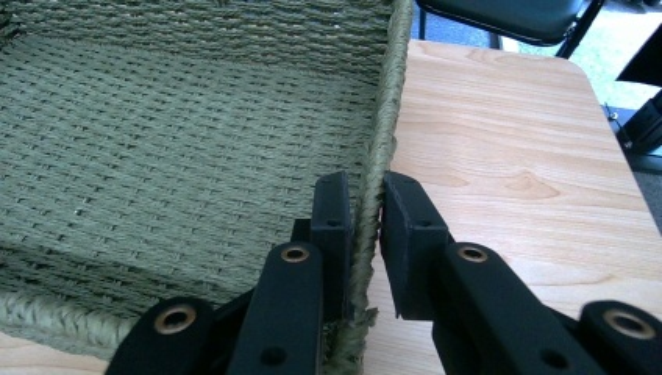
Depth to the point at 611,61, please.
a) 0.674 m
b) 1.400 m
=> b)
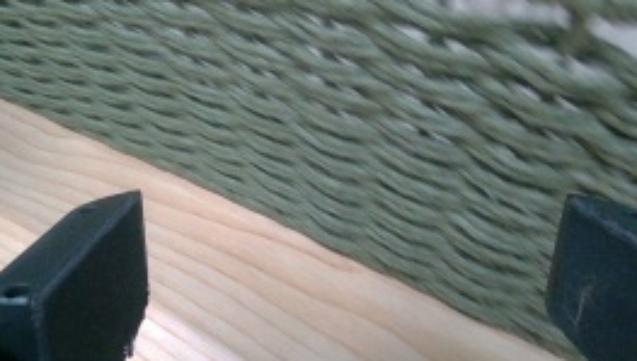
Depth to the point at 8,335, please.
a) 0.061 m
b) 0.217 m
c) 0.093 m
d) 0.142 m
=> a)
